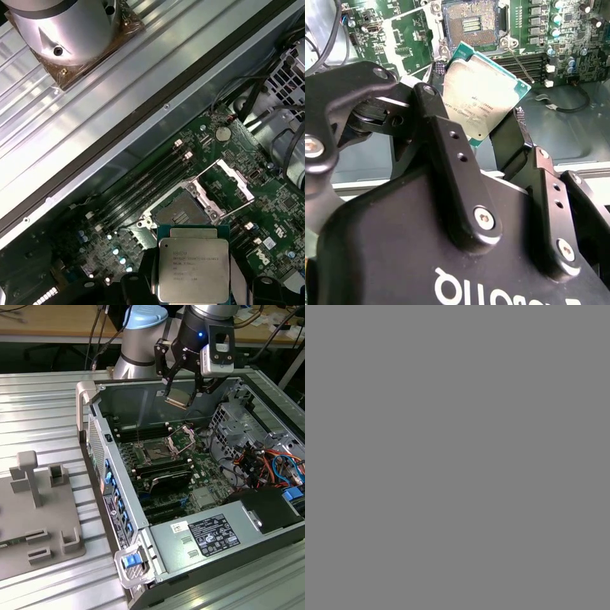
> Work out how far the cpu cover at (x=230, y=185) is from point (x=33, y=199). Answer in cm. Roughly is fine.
23
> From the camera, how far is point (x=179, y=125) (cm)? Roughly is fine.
33
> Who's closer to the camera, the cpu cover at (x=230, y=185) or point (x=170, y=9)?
cpu cover at (x=230, y=185)
